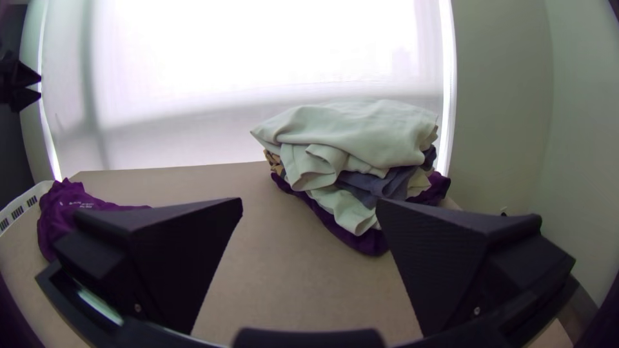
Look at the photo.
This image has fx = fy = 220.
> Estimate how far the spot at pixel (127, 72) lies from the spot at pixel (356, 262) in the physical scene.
83.4 centimeters
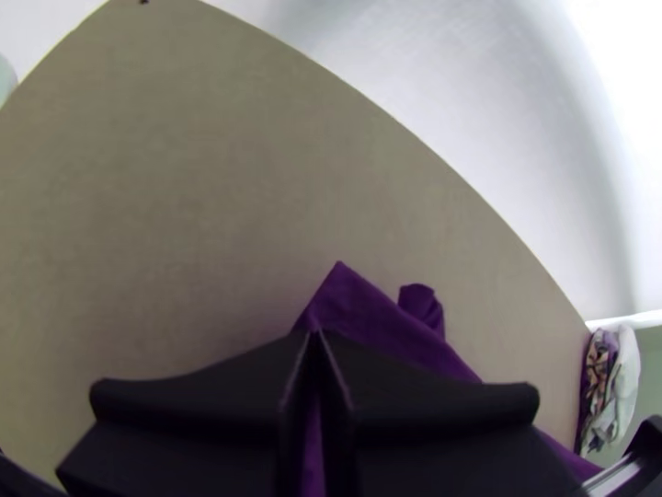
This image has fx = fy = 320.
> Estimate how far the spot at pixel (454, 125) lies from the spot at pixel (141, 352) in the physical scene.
34.7 centimeters
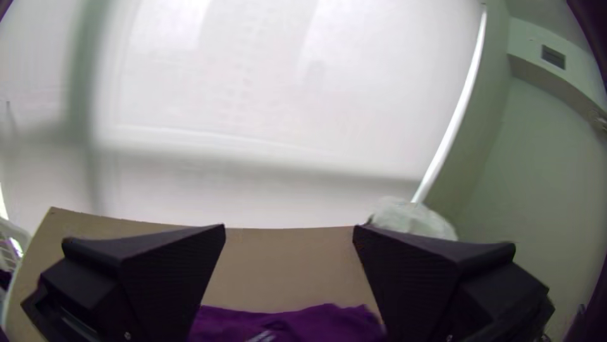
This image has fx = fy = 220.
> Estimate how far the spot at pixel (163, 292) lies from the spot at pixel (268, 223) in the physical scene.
64.0 centimeters
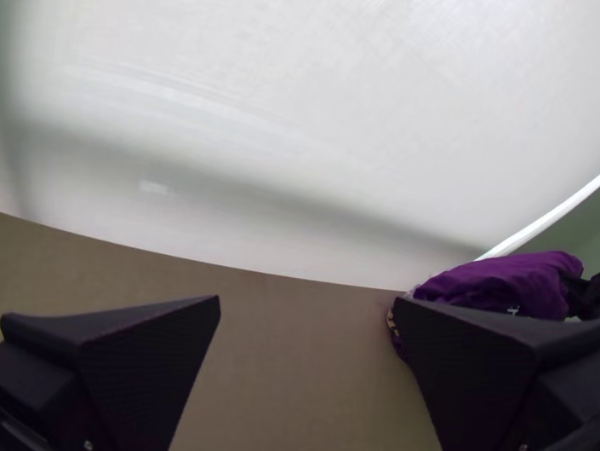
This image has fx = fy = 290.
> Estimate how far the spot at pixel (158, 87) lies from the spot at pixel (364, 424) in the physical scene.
61.1 centimeters
